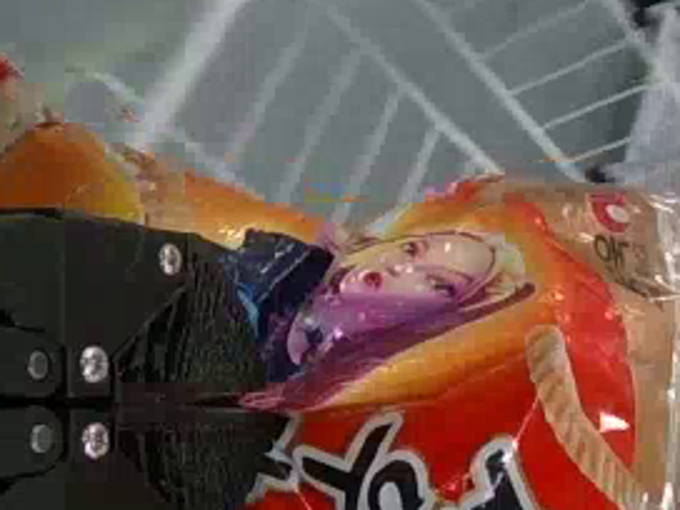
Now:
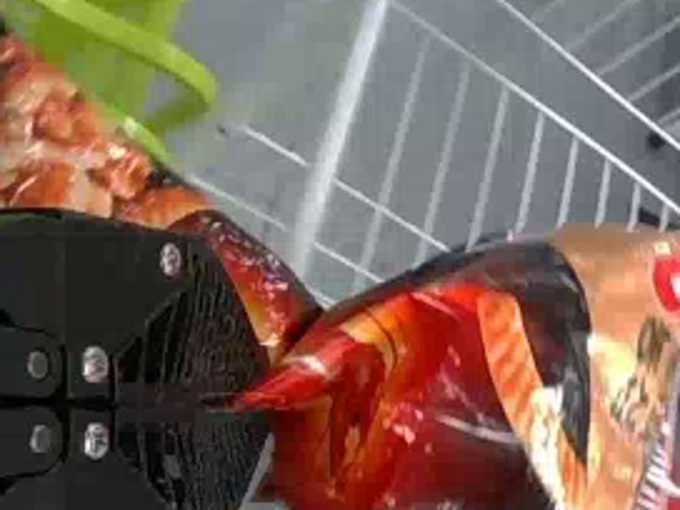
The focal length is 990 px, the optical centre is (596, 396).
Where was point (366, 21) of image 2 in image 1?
out of view
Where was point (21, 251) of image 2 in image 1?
on the gripper
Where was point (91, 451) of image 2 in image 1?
on the gripper
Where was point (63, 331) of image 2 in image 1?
on the gripper
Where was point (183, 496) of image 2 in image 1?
on the gripper
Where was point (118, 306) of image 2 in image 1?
on the gripper
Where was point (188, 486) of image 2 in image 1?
on the gripper
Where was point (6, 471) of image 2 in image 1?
on the gripper
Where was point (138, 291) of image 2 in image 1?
on the gripper
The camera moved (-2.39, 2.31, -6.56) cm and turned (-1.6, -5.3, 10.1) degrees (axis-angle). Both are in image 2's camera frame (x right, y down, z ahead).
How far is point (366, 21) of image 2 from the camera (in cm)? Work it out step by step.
Match in image 1: out of view, so can't triangulate
Depth by eye ≈ 44.4 cm
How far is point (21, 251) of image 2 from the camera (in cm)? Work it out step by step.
Match in image 1: it moves with the camera, so can't triangulate
Depth by eye ≈ 11.9 cm
